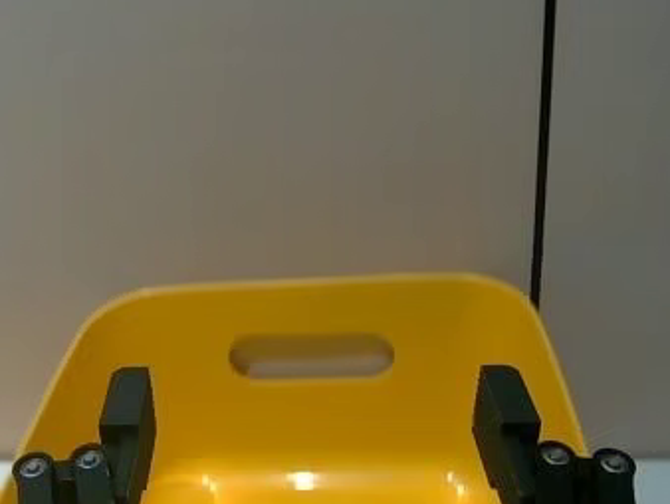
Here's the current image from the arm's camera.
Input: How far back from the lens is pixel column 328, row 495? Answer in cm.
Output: 40.9 centimetres
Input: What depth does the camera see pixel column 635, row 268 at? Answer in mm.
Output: 347 millimetres
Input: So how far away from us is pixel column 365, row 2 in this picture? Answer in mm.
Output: 285 millimetres
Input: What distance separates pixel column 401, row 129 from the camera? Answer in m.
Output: 0.314 metres
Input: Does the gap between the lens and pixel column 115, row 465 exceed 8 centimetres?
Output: Yes
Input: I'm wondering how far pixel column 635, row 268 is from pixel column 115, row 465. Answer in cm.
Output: 26.4 centimetres
